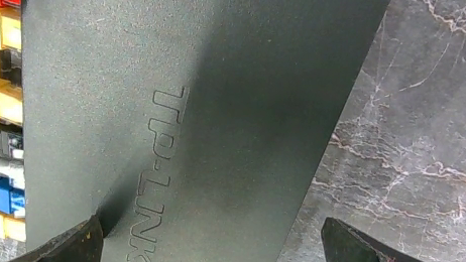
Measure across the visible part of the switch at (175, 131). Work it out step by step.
True size ~ 9.8 cm
Edges: (23, 82), (313, 176)
Size in pixels = sqrt((313 - 23)**2 + (176 - 82)**2) = 305 px
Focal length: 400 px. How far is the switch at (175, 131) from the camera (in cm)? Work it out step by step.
Distance = focal length * true size / size in pixels = 400 * 9.8 / 305 = 12.9 cm
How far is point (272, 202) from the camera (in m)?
0.131
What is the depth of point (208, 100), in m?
0.119
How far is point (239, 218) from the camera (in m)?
0.137
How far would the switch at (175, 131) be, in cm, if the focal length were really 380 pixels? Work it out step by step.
Distance = focal length * true size / size in pixels = 380 * 9.8 / 305 = 12.2 cm
